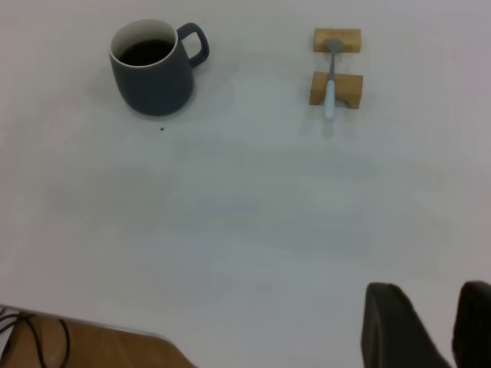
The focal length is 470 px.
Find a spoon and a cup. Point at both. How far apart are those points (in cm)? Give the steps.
Spoon: pixel (334, 45), depth ≈ 61.2 cm
Cup: pixel (156, 88), depth ≈ 54.3 cm
Offset across the image ≈ 23.2 cm
Depth offset = 61.2 - 54.3 = 6.9 cm
Total distance = √(offset across the image² + depth offset²) = √(23.2² + 6.9²) = 24.2 cm
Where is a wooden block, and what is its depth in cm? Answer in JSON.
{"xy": [350, 36], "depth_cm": 61.4}
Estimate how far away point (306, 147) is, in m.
0.550
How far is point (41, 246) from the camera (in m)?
0.505
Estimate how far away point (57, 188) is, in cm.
54.1
